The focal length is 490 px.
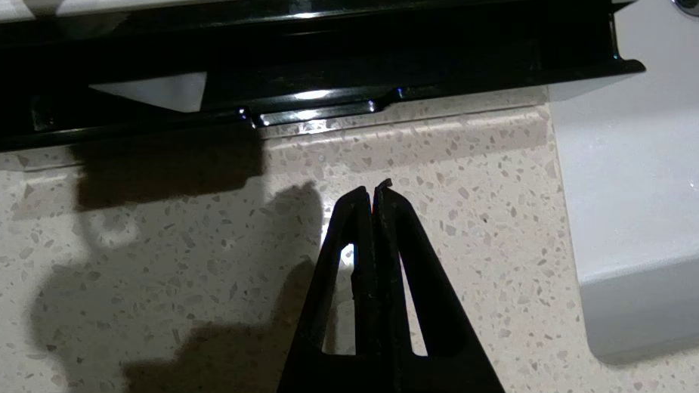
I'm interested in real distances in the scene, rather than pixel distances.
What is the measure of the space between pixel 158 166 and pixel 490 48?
0.454 feet

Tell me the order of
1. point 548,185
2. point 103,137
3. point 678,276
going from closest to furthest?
point 103,137 → point 548,185 → point 678,276

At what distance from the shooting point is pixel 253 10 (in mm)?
133

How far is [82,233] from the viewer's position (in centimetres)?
18.6

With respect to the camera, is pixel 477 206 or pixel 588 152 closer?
pixel 477 206

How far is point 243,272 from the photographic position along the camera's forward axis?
0.195 metres

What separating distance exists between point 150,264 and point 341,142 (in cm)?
9.2

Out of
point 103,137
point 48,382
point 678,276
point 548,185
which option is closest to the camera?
point 103,137

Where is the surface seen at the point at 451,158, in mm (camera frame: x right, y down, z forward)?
(44, -16, 216)

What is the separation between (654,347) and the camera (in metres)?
0.231

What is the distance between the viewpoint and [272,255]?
19.7 cm

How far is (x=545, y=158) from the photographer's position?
8.83 inches

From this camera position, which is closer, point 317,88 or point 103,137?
point 103,137

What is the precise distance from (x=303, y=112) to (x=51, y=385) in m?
0.145

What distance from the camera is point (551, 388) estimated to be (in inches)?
8.56

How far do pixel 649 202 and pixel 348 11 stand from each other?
1.112 ft

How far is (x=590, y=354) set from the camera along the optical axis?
222 millimetres

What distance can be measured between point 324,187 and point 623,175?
0.282 meters

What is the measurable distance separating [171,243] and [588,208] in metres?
0.308

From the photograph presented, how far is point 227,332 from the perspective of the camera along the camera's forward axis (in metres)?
0.192

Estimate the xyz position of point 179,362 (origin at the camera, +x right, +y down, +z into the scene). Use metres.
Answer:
(-0.068, 0.066, 0.188)

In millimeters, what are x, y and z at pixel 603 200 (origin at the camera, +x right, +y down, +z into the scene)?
(191, 4, 374)
